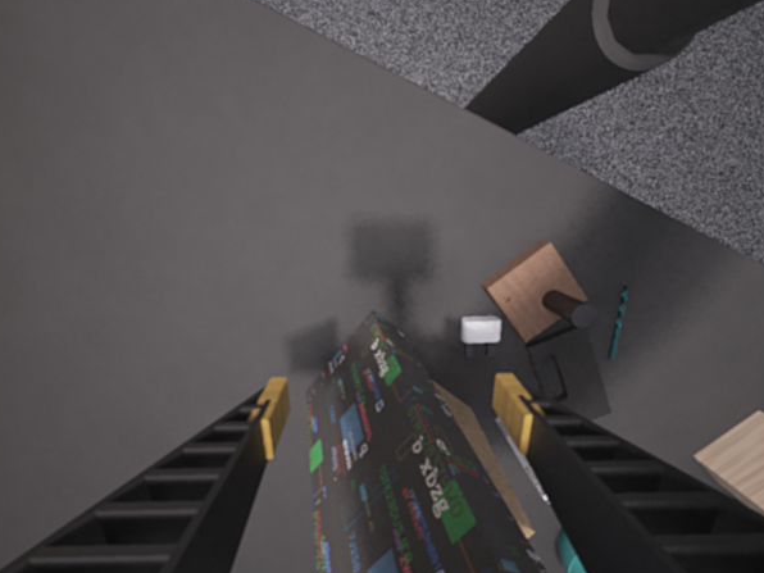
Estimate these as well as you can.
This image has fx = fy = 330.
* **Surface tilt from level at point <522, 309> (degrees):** 0
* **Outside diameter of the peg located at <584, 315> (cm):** 2.0
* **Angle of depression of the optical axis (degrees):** 76
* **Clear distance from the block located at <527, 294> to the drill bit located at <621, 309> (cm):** 4.6
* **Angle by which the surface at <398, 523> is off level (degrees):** 75
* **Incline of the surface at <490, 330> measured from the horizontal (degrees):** 1
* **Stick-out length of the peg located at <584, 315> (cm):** 4.6
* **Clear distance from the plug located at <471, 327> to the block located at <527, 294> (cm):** 0.5
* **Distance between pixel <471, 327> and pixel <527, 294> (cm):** 6.0
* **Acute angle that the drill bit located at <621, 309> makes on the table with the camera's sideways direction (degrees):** 89
